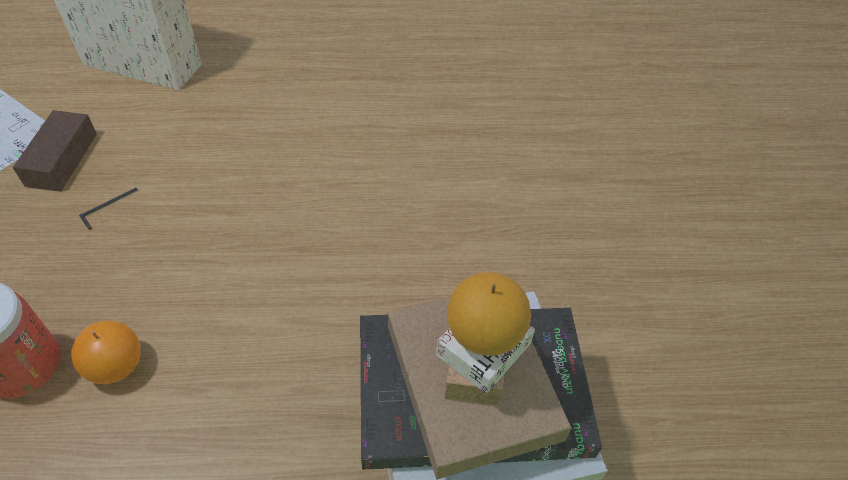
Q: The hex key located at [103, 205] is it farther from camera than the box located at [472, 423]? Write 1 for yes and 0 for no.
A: 1
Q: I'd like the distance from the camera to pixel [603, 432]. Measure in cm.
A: ~69.2 cm
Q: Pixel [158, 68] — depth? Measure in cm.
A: ~96.1 cm
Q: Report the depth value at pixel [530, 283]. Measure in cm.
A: ~79.9 cm
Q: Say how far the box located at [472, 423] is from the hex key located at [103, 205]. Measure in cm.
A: ~54.8 cm
